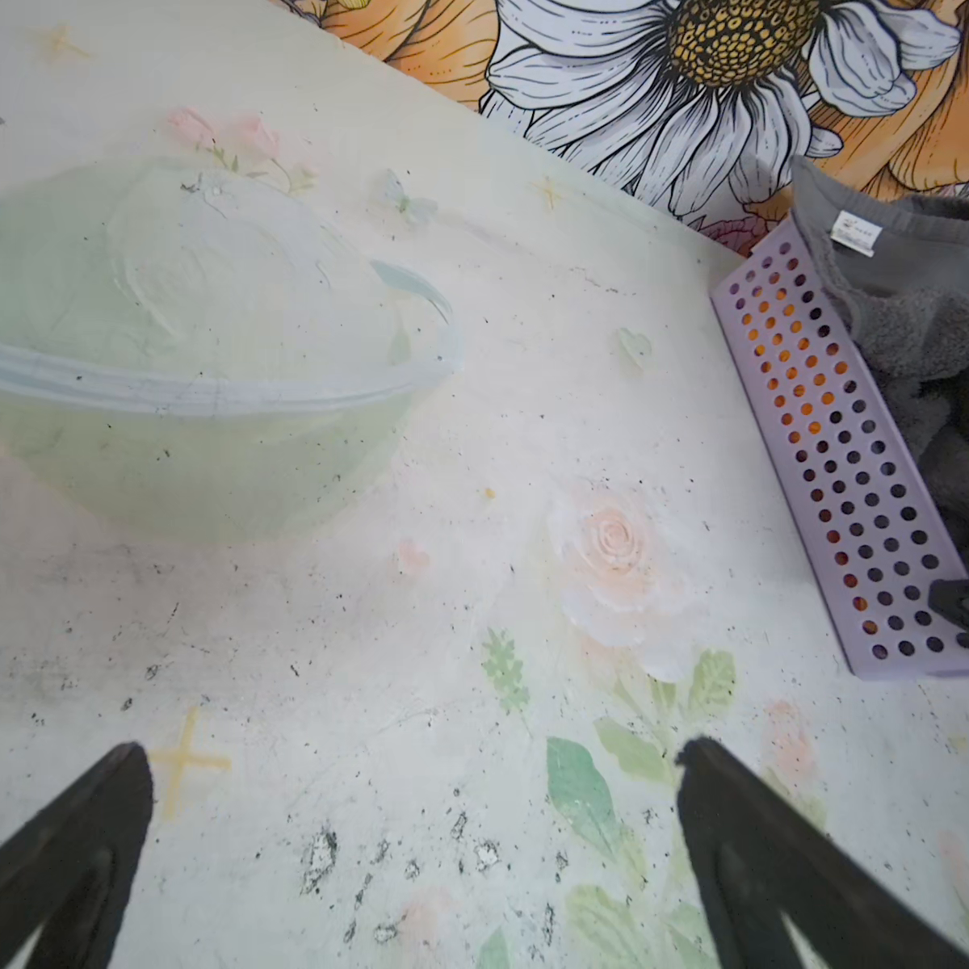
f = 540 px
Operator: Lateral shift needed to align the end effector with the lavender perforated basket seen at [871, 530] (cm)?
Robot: right: 31.1
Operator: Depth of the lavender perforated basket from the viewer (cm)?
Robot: 36.8
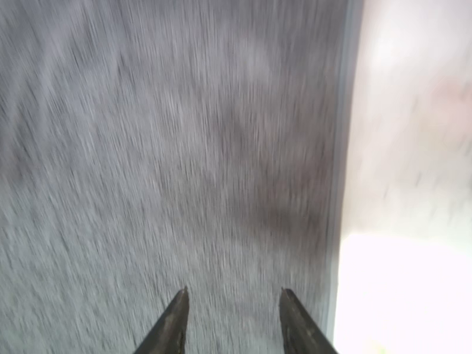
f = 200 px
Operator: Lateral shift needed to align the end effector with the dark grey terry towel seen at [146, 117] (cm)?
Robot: left: 5.8
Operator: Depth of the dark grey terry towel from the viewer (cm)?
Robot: 13.6
